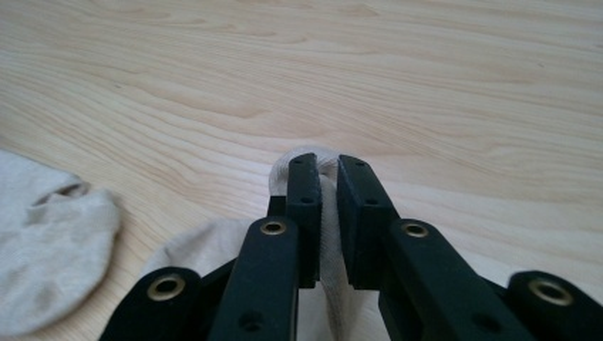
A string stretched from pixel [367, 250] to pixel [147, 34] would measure 33.3 centimetres.
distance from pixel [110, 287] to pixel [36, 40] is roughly 32.2 centimetres
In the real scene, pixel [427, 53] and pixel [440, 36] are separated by 2.9 centimetres, point to point.
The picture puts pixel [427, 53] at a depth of 24.7 centimetres.
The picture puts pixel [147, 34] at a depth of 31.2 centimetres.
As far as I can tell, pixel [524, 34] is 25.1 centimetres from the camera.
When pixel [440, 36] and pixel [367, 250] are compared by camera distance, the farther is pixel [440, 36].
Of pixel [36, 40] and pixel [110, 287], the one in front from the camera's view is pixel [110, 287].
